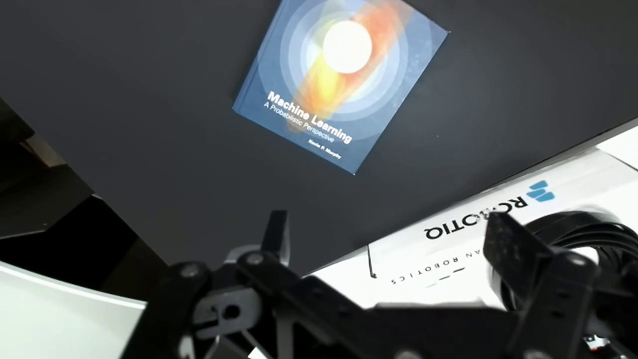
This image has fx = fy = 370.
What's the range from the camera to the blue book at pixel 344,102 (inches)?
20.4 in

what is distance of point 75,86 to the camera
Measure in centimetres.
55.5 cm

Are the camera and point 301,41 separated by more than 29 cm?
yes

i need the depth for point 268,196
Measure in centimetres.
64.0 cm

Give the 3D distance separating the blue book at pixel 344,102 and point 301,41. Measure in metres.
0.101 m

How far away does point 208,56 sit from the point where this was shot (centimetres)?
53.4 cm

